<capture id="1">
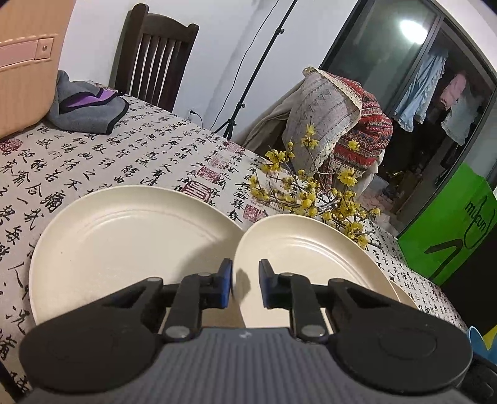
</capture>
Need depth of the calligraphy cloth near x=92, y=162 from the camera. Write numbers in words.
twenty-five centimetres
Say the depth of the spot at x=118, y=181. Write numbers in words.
twenty-five centimetres
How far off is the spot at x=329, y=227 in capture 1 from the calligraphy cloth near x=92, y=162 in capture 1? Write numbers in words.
thirty centimetres
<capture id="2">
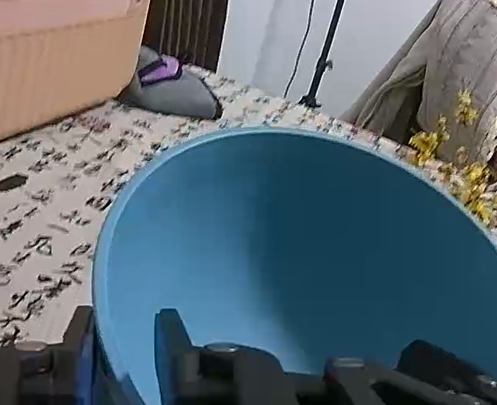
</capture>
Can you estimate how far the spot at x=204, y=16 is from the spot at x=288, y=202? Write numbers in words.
one hundred twelve centimetres
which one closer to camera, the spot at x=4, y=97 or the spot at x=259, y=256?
the spot at x=259, y=256
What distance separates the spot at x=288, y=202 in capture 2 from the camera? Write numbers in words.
twenty-three centimetres
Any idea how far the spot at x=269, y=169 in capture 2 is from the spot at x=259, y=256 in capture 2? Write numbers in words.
four centimetres
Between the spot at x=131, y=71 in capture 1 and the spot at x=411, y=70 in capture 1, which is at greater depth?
the spot at x=411, y=70 in capture 1
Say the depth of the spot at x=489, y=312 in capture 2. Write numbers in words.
twenty centimetres
